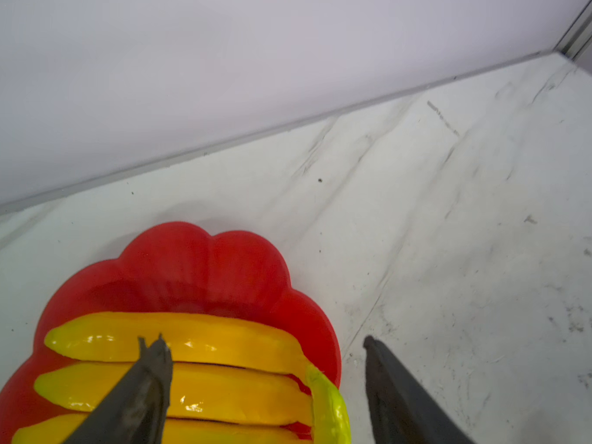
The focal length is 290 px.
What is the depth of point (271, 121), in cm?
43.8
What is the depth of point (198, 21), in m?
0.306
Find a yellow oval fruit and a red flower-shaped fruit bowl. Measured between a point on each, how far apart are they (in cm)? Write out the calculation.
Yellow oval fruit: pixel (98, 337), depth ≈ 22.7 cm
Red flower-shaped fruit bowl: pixel (179, 269), depth ≈ 28.5 cm
Gap in the image plane ≈ 5.6 cm
Depth gap = 28.5 - 22.7 = 5.8 cm
Distance = √(gap in the image plane² + depth gap²) = √(5.6² + 5.8²) = 8.1 cm
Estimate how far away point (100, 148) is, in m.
0.377
